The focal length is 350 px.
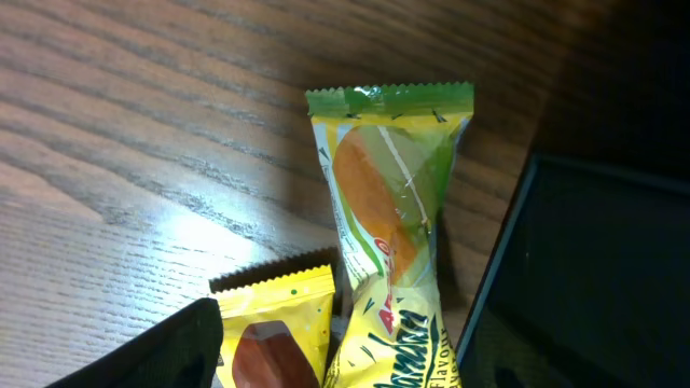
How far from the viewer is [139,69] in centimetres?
12.2

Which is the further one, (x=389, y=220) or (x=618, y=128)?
(x=618, y=128)

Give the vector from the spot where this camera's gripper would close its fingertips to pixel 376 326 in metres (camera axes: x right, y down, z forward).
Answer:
(0.011, 0.012, 0.026)

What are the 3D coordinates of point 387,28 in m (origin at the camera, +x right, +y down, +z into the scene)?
(0.014, -0.059, 0.124)

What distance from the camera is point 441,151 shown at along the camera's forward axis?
114mm

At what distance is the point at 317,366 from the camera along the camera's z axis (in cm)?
13.1

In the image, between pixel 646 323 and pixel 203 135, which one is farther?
pixel 203 135

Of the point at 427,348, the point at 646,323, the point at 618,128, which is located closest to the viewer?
the point at 646,323

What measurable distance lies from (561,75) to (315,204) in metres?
0.107

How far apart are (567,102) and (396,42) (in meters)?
0.072

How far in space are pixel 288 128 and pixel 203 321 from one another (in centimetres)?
7.3

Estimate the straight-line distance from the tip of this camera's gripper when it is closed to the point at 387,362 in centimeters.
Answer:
4.0

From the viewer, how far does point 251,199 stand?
5.35 inches

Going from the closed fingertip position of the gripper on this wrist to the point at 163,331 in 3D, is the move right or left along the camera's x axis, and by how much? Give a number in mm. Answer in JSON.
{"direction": "left", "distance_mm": 37}

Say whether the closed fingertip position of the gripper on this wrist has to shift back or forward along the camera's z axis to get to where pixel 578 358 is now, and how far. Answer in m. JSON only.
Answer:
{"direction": "back", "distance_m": 0.032}

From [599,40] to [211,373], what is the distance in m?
0.173

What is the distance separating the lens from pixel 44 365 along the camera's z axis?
14.7 centimetres

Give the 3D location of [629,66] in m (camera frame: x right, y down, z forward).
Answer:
(0.109, -0.050, 0.134)

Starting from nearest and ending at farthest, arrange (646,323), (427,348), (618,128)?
(646,323), (427,348), (618,128)

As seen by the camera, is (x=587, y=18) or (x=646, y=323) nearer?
(x=646, y=323)

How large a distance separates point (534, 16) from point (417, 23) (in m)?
0.044

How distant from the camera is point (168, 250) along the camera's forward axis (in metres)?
0.139

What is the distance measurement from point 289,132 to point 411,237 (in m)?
0.060

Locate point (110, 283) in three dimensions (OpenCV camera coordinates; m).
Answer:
(-0.096, 0.036, 0.140)

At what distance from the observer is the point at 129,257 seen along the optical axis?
0.453 feet

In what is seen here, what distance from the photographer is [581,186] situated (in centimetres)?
11.3

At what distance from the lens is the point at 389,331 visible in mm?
118
